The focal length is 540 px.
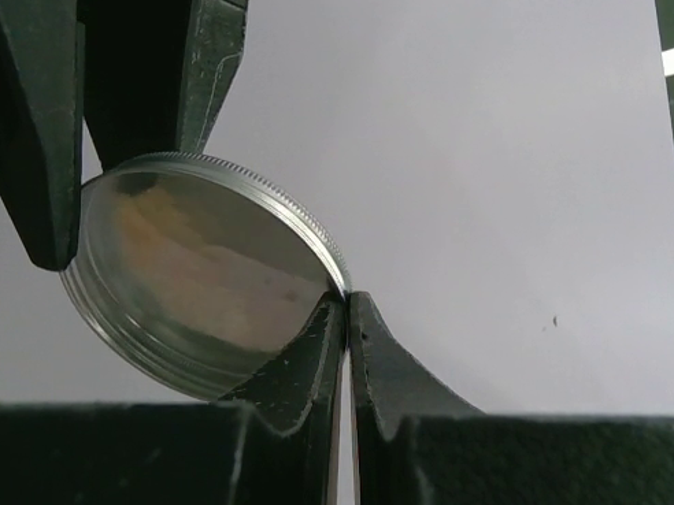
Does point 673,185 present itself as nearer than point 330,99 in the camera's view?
No

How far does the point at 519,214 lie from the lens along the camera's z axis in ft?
2.067

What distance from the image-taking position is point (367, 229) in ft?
1.943

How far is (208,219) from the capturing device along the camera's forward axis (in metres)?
0.147

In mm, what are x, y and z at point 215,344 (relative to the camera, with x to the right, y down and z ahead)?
(-39, 30, 177)

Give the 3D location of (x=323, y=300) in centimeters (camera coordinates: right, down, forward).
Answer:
(-0.3, 1.2, 14.1)

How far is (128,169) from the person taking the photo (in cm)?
13.7

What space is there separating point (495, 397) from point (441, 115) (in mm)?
341

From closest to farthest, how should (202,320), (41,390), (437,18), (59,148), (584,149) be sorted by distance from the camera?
(59,148) < (202,320) < (41,390) < (437,18) < (584,149)

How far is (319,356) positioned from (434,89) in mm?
547

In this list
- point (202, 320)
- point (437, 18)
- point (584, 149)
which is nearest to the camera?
point (202, 320)

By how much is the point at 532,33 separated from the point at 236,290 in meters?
0.595

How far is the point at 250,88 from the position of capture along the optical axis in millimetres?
564

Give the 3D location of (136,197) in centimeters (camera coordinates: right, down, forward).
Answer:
(-5.4, -1.5, 14.6)

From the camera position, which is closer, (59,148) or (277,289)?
(59,148)

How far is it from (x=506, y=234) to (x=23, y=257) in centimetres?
51.9

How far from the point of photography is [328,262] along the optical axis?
5.47 inches

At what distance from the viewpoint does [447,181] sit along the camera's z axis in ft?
1.989

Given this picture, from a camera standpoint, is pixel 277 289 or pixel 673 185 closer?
pixel 277 289

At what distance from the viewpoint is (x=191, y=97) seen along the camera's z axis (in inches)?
6.28

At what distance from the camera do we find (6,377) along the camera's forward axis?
0.543m

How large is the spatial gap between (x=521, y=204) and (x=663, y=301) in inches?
10.02

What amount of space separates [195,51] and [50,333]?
48.4 cm
